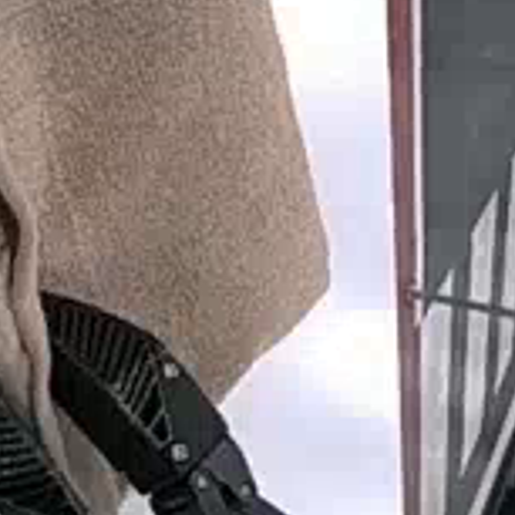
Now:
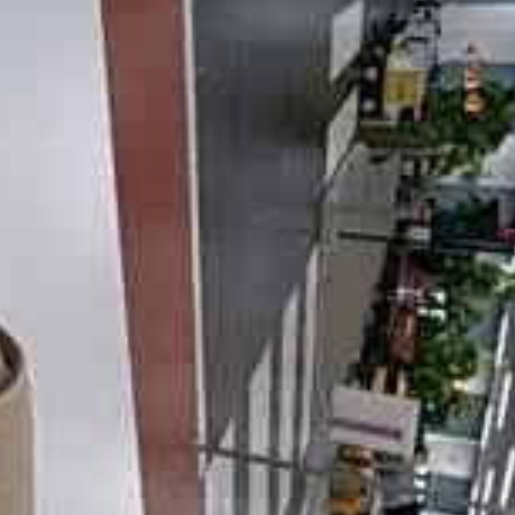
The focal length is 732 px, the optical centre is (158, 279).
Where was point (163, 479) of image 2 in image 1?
hidden
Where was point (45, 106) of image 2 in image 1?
out of view
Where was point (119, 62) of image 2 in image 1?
out of view
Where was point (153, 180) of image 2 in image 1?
hidden
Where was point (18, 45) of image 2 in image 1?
out of view
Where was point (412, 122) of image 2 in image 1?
out of view
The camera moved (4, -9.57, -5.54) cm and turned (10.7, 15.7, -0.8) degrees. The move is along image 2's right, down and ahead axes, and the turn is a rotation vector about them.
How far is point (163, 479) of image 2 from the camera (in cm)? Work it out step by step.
Same point in image 1: hidden, so can't triangulate
Estimated depth ~ 332.6 cm
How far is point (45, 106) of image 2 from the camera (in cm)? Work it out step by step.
Same point in image 1: out of view, so can't triangulate
Estimated depth ~ 44.4 cm
